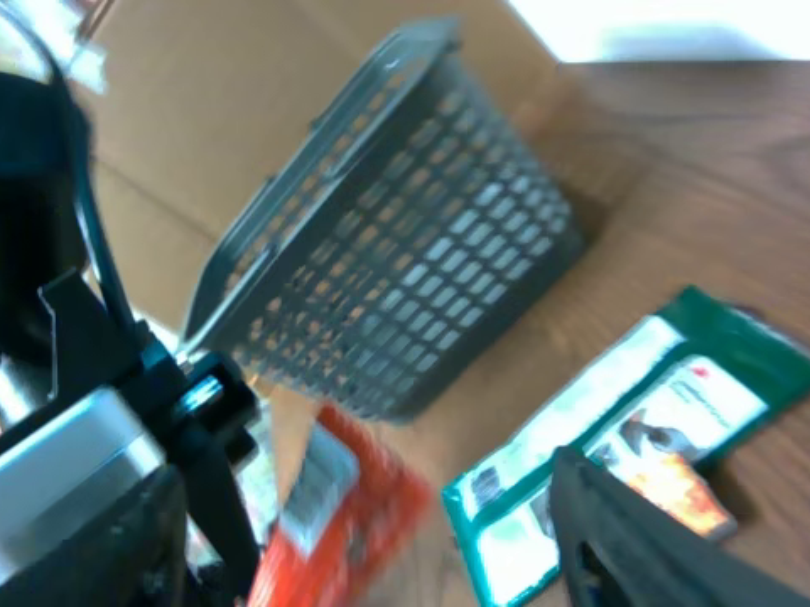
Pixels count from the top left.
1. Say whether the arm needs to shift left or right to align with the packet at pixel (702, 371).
Right.
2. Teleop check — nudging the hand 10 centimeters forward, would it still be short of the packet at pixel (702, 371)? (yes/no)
Yes.
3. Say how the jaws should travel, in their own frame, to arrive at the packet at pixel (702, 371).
25.3 centimeters to the right, 14.1 centimeters down, 27.1 centimeters forward.
